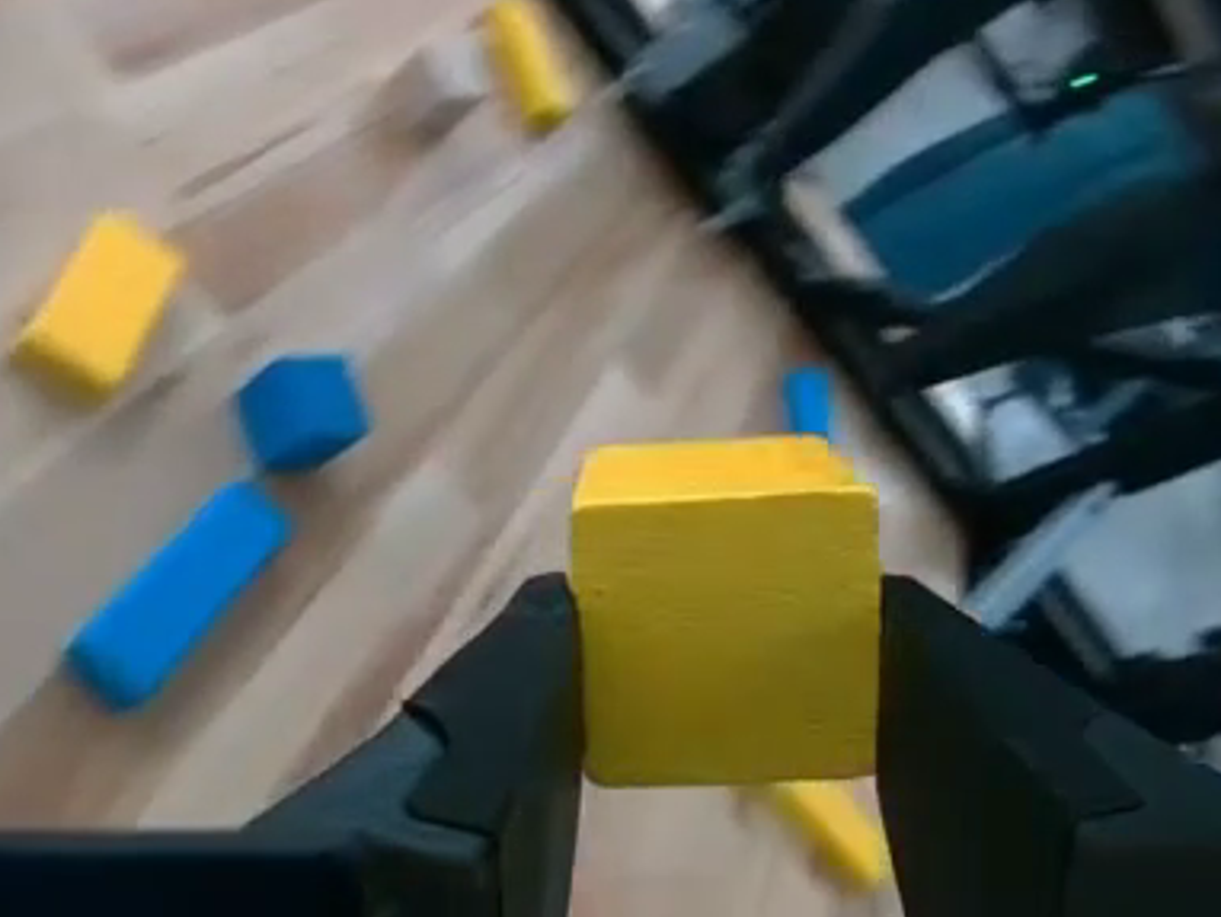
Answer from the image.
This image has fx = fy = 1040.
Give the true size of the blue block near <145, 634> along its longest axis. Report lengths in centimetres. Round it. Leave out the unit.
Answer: 8
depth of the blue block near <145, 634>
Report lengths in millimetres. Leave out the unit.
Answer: 291
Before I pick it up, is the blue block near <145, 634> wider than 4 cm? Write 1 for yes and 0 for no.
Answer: 0
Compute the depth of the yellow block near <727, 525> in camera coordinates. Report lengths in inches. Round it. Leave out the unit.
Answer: 4
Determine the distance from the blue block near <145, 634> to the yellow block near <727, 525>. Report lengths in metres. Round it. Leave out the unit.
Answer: 0.25
